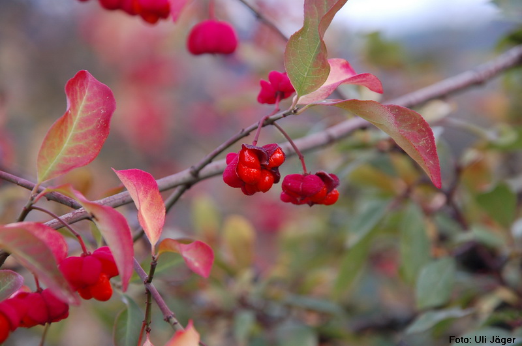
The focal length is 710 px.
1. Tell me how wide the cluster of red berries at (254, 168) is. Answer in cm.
1.5cm.
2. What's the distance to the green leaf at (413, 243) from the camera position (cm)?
27.1cm.
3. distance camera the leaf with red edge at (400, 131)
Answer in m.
0.162m.
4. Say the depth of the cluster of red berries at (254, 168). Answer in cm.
16.3cm.
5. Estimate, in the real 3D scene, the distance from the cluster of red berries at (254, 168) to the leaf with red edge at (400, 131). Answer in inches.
1.4in.
